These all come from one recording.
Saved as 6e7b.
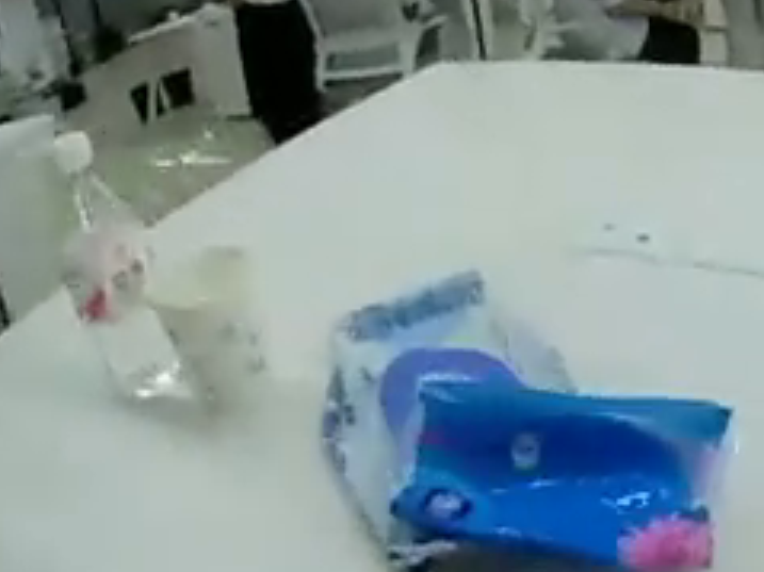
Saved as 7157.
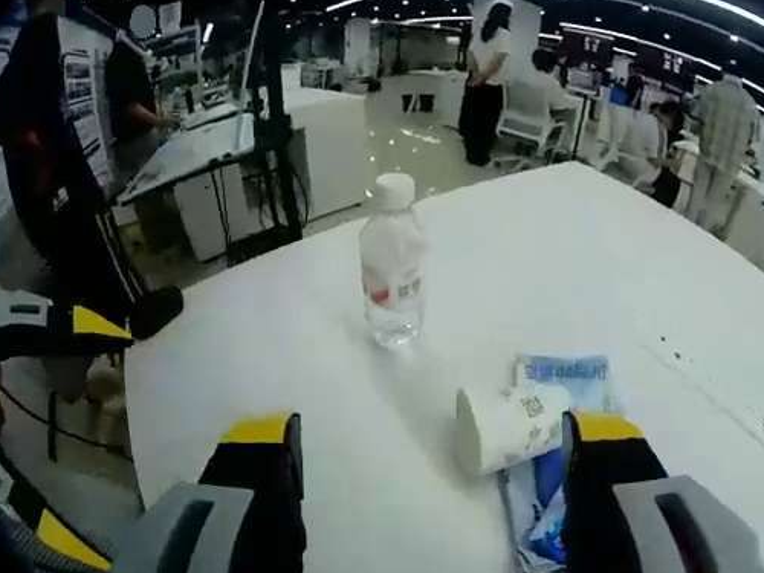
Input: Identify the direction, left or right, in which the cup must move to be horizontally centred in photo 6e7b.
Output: right
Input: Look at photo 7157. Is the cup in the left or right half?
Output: right
